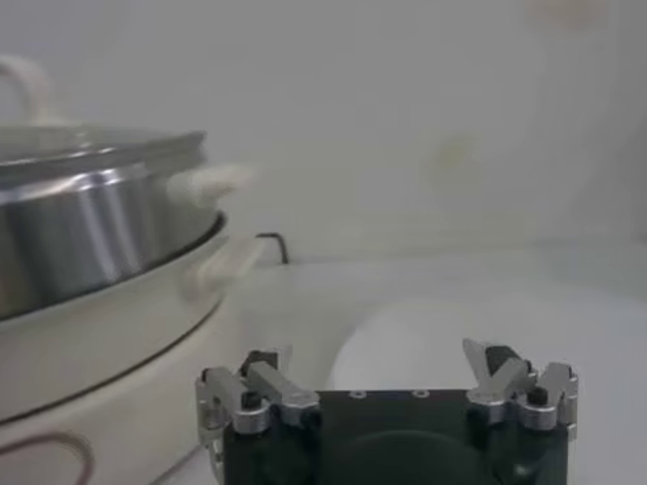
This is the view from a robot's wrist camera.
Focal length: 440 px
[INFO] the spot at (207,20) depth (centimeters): 57.3
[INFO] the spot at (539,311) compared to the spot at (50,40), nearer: spot at (539,311)
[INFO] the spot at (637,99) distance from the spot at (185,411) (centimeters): 63.9
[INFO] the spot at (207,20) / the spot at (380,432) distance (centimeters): 57.9
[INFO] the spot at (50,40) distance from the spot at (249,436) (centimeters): 67.0
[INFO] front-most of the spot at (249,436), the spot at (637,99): spot at (249,436)
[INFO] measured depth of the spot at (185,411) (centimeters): 30.4
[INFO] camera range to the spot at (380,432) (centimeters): 14.1
